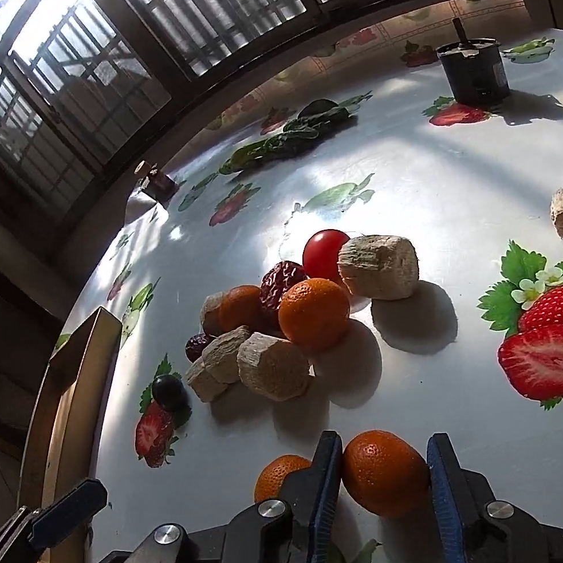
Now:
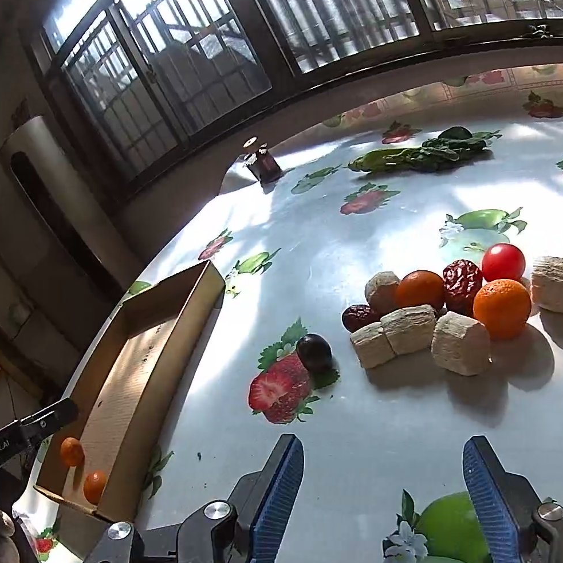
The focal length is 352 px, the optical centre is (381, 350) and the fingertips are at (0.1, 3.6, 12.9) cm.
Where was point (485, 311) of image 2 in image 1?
[288, 325]
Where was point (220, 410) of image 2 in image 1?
[119, 458]
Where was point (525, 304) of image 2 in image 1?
[333, 304]
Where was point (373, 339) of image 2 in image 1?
[199, 375]
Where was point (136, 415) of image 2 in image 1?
[60, 476]
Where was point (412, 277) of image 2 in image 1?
[232, 296]
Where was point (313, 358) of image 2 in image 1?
[169, 398]
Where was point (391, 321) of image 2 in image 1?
[208, 353]
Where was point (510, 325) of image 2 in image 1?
[313, 335]
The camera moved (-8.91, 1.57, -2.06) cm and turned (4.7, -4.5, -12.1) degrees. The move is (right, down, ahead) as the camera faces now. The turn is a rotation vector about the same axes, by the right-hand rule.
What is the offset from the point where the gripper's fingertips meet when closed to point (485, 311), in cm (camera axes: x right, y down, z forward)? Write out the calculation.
Match in image 1: (288, 325)
Lens distortion: small
Without the rotation = (288, 325) rotated by (-4.7, 4.5, 12.1) degrees = (321, 338)
Disparity in x = 321 - 485 = -164 px
Pixels from centre = 321 - 381 = -60 px
Depth = (focal length * move right - pixels from centre * move ahead) / disparity = (352 * (-8.91) - (-60) * (-2.06)) / (-164) = (-3136.32 - 123.6) / (-164) = -3259.92 / (-164) = 19.9 cm
Right of the camera: about 6.1 cm
Down from the camera: about -2.3 cm
From the fingertips = (right, down, depth) - fingertips = (6.1, -2.3, 19.9) - (0.1, 3.6, 12.9) = (6.0, -5.9, 7.0) cm
Would the fingertips close on that exact spot? no
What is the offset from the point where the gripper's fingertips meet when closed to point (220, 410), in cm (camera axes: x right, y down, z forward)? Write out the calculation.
Match in image 1: (119, 458)
Lens distortion: too large to triangulate
Depth: about 25.4 cm
Right of the camera: about -12.7 cm
Down from the camera: about 4.7 cm
From the fingertips = (right, down, depth) - fingertips = (-12.7, 4.7, 25.4) - (0.1, 3.6, 12.9) = (-12.8, 1.1, 12.5) cm
Would the fingertips close on that exact spot? no
